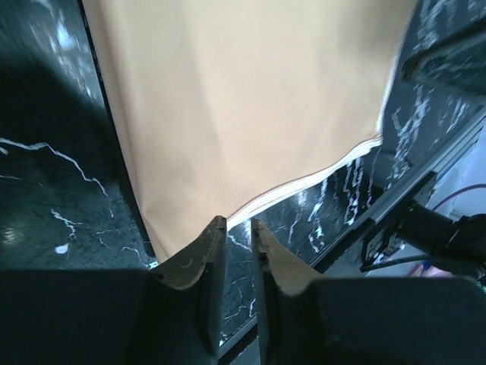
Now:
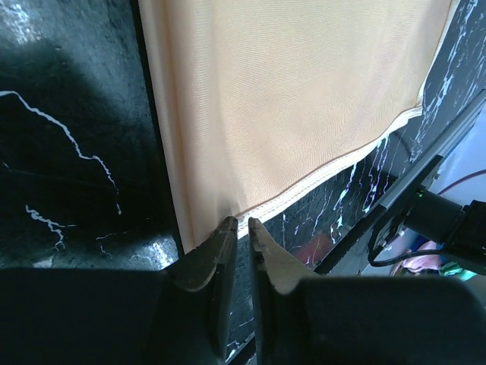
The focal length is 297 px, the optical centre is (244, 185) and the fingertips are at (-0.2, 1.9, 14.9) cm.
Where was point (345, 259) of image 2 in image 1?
[337, 267]
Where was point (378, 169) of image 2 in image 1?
[354, 185]
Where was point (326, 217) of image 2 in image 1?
[301, 227]
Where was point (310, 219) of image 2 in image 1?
[284, 228]
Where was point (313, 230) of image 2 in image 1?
[289, 237]
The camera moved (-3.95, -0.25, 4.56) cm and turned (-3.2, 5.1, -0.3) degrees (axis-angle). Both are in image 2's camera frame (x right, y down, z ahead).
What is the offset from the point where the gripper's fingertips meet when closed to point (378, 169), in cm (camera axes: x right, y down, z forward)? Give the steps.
Same point in image 1: (354, 185)
Lens distortion: small
With the camera's turn undone = (354, 185) rotated by (3.2, -5.1, 0.3) degrees = (325, 169)
Parallax in x = 325 - 378 = -53 px
Pixels from centre = 325 - 244 = 81 px
Depth = (focal length * move right - pixels from centre * move ahead) / parallax = (297 * (-3.95) - 81 * 4.56) / (-53) = (-1173.15 - 369.36) / (-53) = -1542.51 / (-53) = 29.1 cm
Right of the camera ~ 13.3 cm
Down from the camera ~ -1.5 cm
Offset = (right, down, depth) - fingertips = (13.3, -1.5, 29.1) - (-0.2, 1.9, 14.9) = (13.5, -3.4, 14.2) cm
Would closing now pinch that exact spot? no
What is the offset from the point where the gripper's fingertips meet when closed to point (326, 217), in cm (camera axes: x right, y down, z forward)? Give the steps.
Same point in image 1: (301, 227)
Lens distortion: small
With the camera's turn undone = (301, 227) rotated by (3.2, -5.1, 0.3) degrees = (274, 210)
Parallax in x = 274 - 326 = -52 px
Pixels from centre = 274 - 244 = 30 px
Depth = (focal length * move right - pixels from centre * move ahead) / parallax = (297 * (-3.95) - 30 * 4.56) / (-52) = (-1173.15 - 136.8) / (-52) = -1309.95 / (-52) = 25.2 cm
Right of the camera = (x - centre x) * depth / focal length = (326 - 244) * 25.2 / 297 = 7.0 cm
Down from the camera = (y - centre y) * depth / focal length = (217 - 185) * 25.2 / 297 = 2.7 cm
Offset = (right, down, depth) - fingertips = (7.0, 2.7, 25.2) - (-0.2, 1.9, 14.9) = (7.2, 0.8, 10.3) cm
Would closing now pinch that exact spot? no
